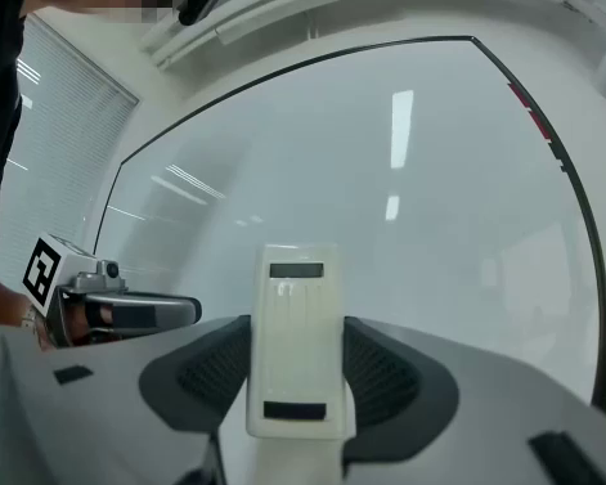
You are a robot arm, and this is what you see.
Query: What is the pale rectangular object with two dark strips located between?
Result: The two dark gripper fingers.
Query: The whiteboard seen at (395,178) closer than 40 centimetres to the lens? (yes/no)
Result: yes
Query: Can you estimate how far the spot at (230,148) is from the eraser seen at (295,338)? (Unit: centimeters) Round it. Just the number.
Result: 35
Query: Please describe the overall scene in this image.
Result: A wide-angle view shows a gripper with dark fingers grasping a pale rectangular object in front of a large, blank whiteboard that reflects the overhead lights. At the left, another device bearing a white cube with a black-and-white marker is visible. Window blinds appear at the left, beyond the edge of the board.
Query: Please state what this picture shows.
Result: The picture shows a gripper holding a pale rectangular object with two dark strips in front of a large whiteboard.
